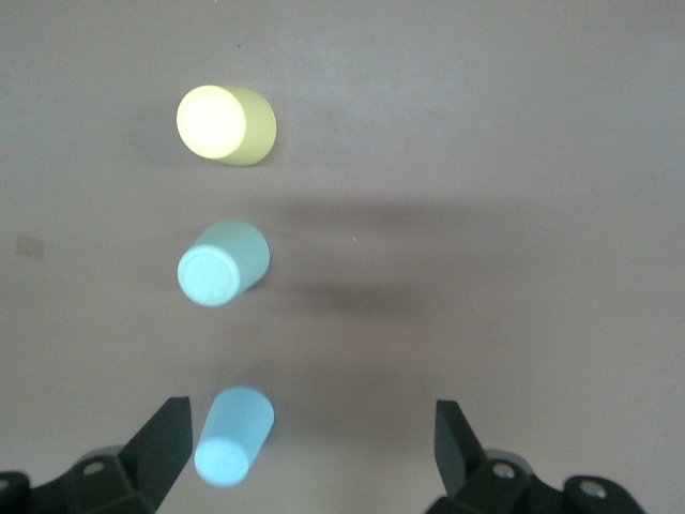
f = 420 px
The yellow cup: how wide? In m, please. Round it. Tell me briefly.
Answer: From the image, the width of the yellow cup is estimated at 0.06 m.
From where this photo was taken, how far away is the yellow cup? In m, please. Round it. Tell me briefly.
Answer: Along the camera's viewing axis, the yellow cup is 0.33 m out.
